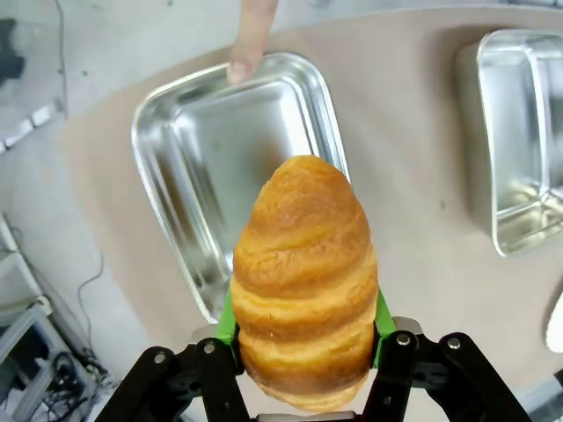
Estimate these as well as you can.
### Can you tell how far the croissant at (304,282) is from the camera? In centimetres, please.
Approx. 10 centimetres.

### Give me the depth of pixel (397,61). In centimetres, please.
Approx. 22 centimetres.

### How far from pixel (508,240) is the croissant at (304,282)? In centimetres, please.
Approx. 24 centimetres.

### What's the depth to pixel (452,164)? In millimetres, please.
Approx. 250 millimetres.

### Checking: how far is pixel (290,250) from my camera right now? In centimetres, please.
Approx. 10 centimetres.

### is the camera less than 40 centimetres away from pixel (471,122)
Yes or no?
Yes.

